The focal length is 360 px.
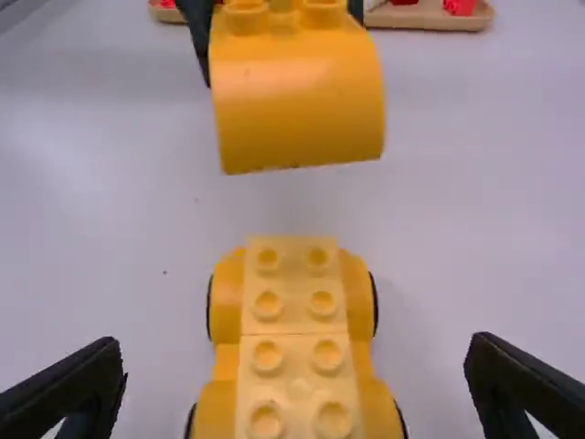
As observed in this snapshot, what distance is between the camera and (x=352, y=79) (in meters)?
0.071

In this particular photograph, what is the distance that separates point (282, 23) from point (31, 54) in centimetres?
36.2

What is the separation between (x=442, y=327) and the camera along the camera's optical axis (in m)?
0.150

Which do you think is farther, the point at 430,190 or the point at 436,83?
the point at 436,83

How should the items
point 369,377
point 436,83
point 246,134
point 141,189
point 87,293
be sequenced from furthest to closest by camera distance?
point 436,83
point 141,189
point 87,293
point 369,377
point 246,134

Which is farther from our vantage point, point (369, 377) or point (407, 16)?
point (407, 16)

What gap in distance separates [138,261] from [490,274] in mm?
167

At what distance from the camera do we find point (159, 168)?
218 millimetres

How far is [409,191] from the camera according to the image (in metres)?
0.208

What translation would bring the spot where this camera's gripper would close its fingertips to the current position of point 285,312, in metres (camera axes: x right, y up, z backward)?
(-0.003, 0.008, -0.014)

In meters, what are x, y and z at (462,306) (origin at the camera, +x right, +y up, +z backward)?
(0.074, -0.037, -0.157)

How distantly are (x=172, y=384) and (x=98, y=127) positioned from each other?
194 millimetres

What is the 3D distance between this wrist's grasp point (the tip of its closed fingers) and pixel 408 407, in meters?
0.061

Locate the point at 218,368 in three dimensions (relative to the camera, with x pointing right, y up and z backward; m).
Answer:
(-0.023, -0.045, -0.111)

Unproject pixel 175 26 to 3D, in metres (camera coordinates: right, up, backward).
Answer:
(-0.126, 0.210, -0.380)

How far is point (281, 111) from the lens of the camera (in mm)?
72

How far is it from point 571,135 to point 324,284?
0.806ft

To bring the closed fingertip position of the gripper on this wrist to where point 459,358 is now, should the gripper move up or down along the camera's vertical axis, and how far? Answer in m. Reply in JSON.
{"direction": "down", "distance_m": 0.018}

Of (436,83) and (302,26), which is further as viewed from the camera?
(436,83)

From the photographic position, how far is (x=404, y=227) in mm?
188

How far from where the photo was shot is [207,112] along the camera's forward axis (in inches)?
10.36

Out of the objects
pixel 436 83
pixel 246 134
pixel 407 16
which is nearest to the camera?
pixel 246 134

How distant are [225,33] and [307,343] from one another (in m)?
0.082

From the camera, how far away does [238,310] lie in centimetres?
11.7

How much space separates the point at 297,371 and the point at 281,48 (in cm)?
8.0

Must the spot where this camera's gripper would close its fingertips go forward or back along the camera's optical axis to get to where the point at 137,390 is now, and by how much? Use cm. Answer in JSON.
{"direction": "forward", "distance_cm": 3.5}

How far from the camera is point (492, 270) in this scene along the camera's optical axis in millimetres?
170
